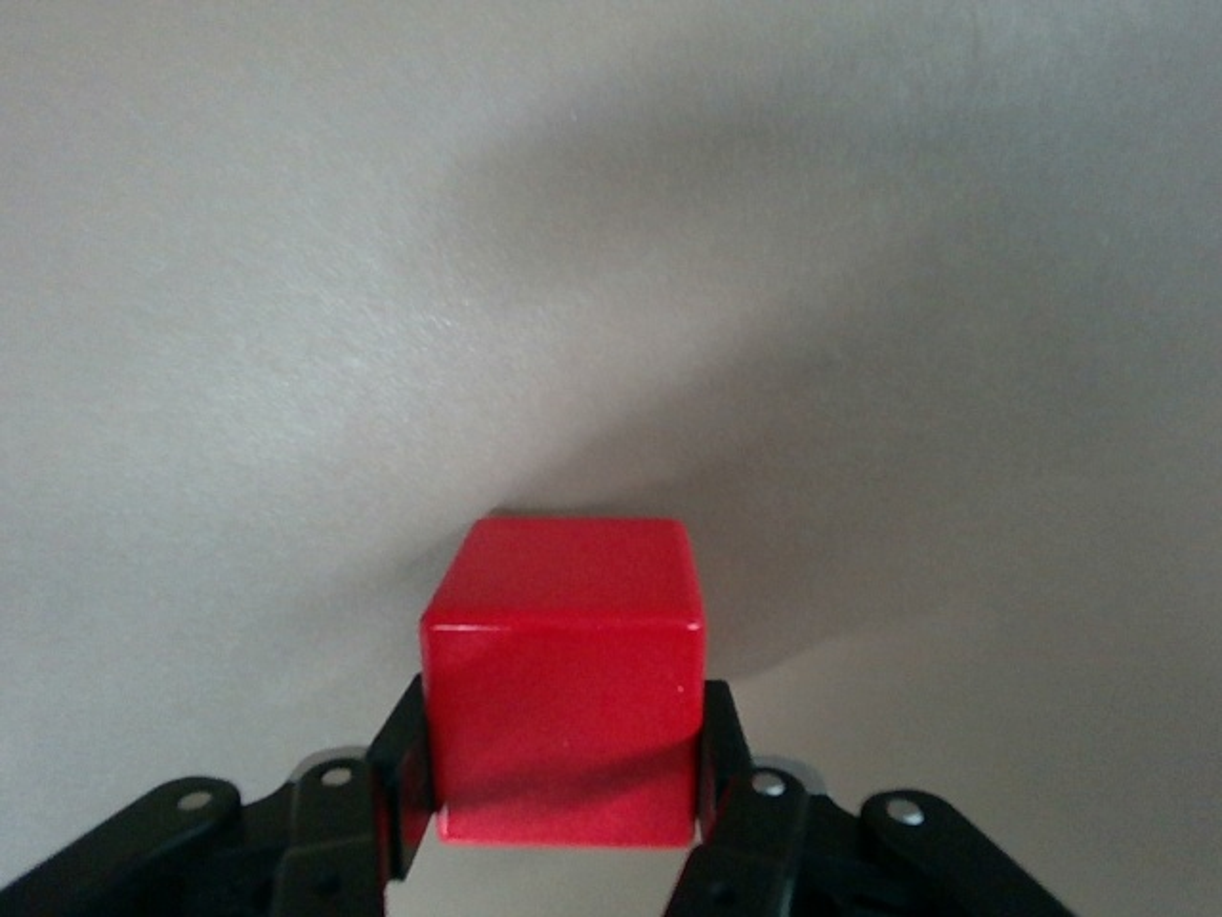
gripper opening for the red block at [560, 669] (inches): 2
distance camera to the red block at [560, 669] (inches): 5
